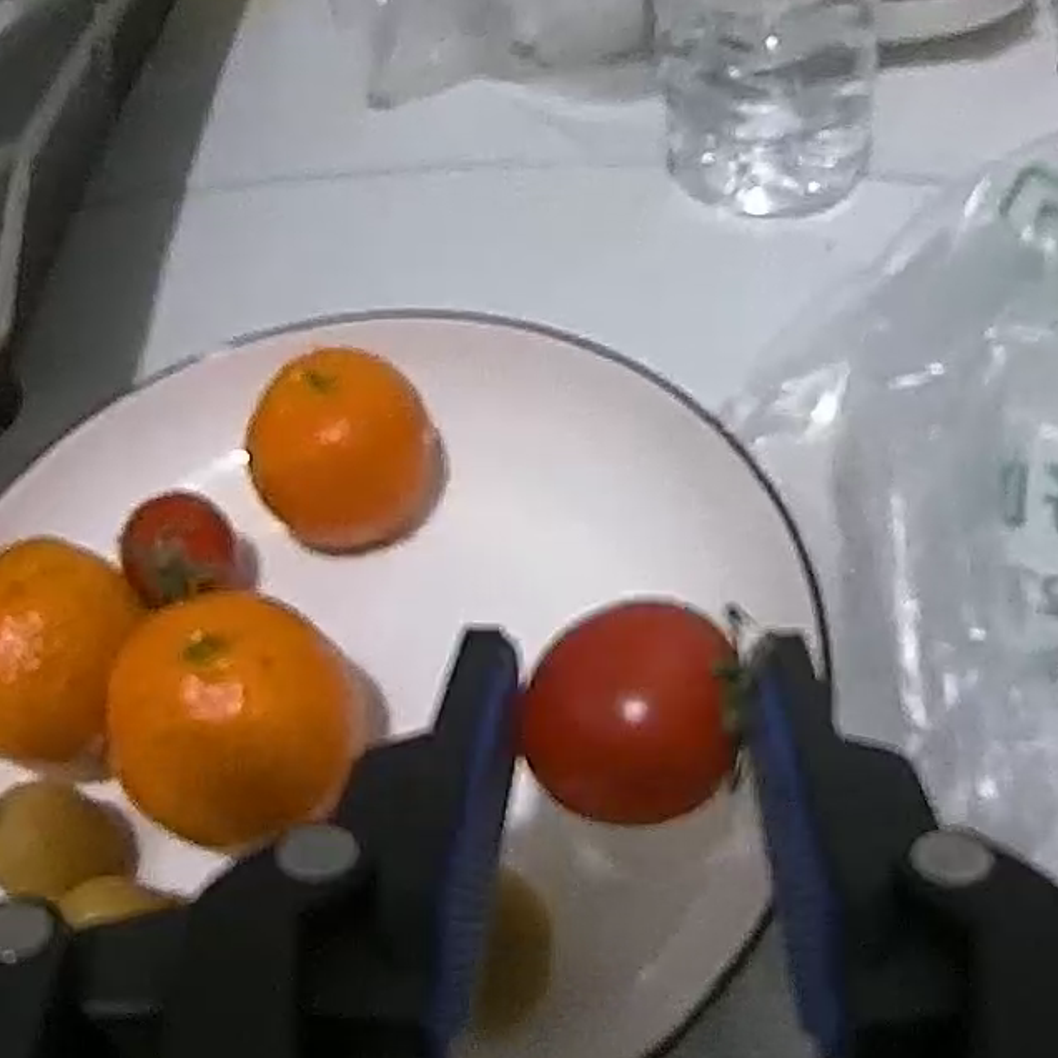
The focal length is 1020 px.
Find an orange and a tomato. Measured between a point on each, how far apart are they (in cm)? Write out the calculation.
Orange: pixel (230, 706), depth ≈ 14.1 cm
Tomato: pixel (627, 736), depth ≈ 10.7 cm
Difference across the image ≈ 6.0 cm
Depth difference = 14.1 − 10.7 = 3.4 cm
Total distance = √(difference across the image² + depth difference²) = √(6.0² + 3.4²) = 6.9 cm
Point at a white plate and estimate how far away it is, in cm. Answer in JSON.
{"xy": [591, 488], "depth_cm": 20.7}
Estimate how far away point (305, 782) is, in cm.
14.5
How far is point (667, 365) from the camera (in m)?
0.256
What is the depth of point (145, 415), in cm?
21.2
